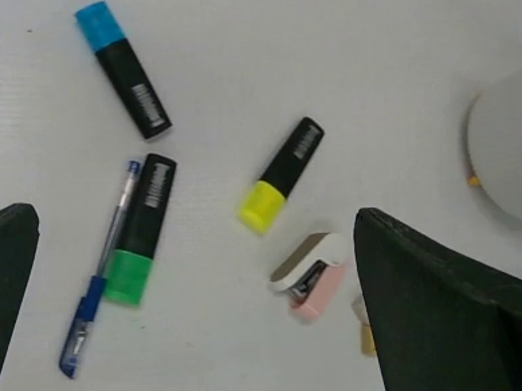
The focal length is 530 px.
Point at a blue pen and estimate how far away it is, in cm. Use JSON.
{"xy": [87, 308], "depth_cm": 34.1}
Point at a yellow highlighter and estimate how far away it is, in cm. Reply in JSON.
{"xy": [266, 198], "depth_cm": 39.8}
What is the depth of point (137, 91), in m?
0.38
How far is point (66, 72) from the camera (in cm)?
37.5
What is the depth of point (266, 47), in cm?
44.3
